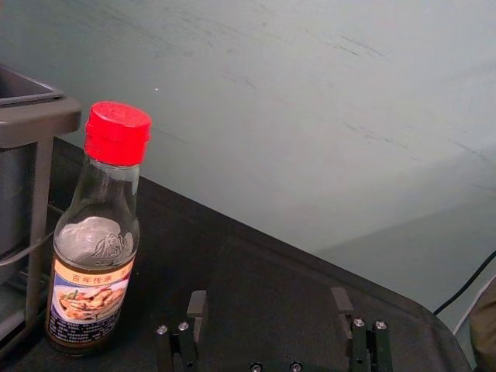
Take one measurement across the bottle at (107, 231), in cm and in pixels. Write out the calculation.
Real size ~ 4.6 cm
Edges: (60, 219), (138, 239)
Size in the image = sqrt((138 - 60)**2 + (239 - 219)**2) = 81 px
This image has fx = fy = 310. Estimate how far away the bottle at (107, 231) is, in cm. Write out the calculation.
Depth = focal length * real size / size in the image = 310 * 4.6 / 81 = 17.6 cm
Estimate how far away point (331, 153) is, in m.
0.667
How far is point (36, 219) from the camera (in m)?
0.174
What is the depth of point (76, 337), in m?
0.202
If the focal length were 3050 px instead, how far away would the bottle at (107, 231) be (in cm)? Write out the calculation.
Depth = focal length * real size / size in the image = 3050 * 4.6 / 81 = 173.2 cm
